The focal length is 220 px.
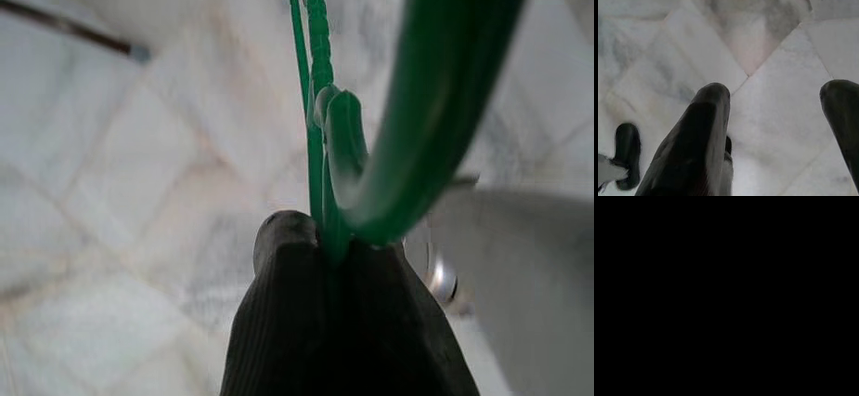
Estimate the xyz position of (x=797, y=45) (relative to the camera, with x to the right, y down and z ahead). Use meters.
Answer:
(0.215, -0.163, 0.663)

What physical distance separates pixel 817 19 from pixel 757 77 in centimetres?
26.6

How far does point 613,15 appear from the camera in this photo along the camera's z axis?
0.687 meters

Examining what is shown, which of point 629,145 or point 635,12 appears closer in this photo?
point 629,145

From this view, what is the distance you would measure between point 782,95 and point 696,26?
0.337m

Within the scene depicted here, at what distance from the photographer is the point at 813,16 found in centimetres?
66.4

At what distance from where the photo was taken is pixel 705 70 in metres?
0.671

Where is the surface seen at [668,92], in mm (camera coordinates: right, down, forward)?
(-181, -17, 674)

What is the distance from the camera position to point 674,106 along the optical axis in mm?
673

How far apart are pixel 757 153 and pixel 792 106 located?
0.588ft

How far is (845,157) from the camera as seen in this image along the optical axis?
0.076 metres

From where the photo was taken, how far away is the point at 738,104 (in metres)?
0.665

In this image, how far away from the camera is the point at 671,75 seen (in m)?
0.675

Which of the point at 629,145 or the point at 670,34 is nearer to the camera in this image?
the point at 629,145

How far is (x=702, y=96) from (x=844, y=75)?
69.0 cm

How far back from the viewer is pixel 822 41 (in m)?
0.662

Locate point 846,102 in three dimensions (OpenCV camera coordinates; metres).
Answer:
(0.043, 0.002, 0.077)

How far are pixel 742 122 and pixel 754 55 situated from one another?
8.15 inches

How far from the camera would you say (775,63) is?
0.664 metres

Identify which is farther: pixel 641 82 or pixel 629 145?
pixel 641 82
